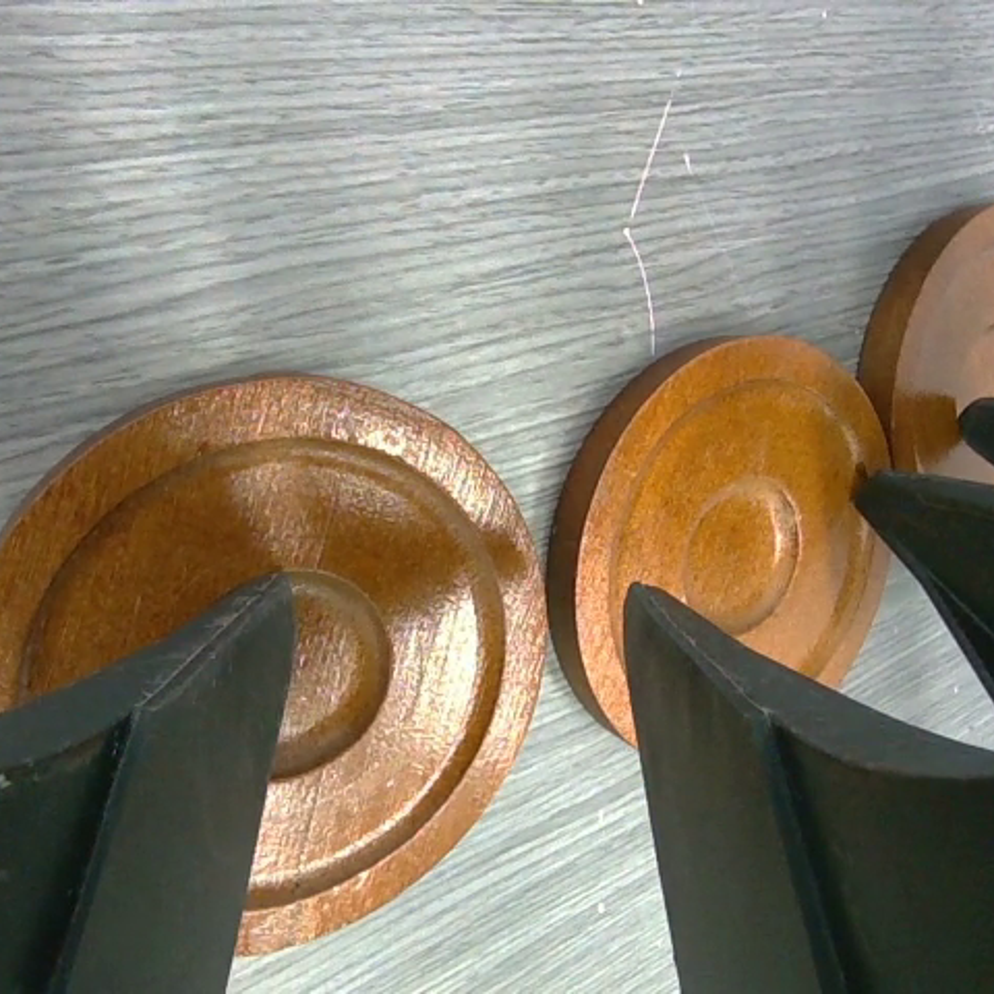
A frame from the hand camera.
How far would my fingertips travel in a straight line to get to the brown coaster @ column 326, row 481 in cm? Roughly is fine.

3

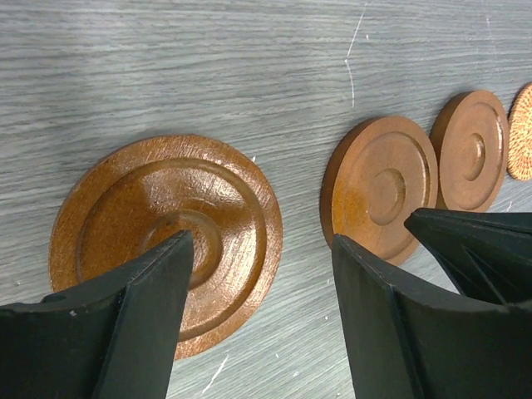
How far would my fingertips travel in a straight line to get to the brown coaster @ column 163, row 186 in cm? Roughly is fine.

5

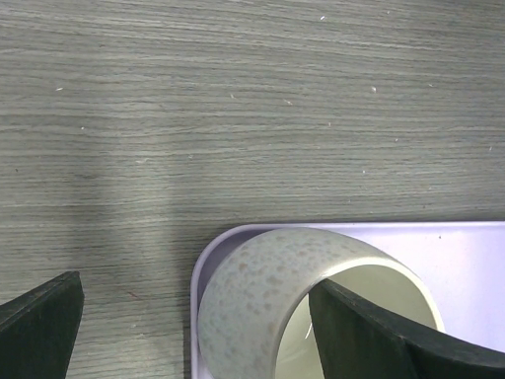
How far would my fingertips travel in a straight line to get to the tray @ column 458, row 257 in cm? Roughly is fine.

21

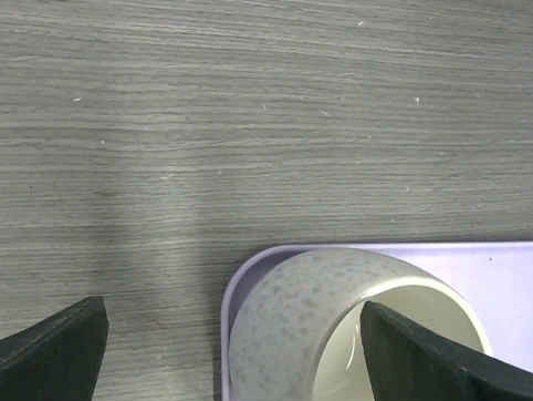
How far would my fingertips travel in a straight line to get to the cream-white cup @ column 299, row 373 in cm? Roughly is fine.

3

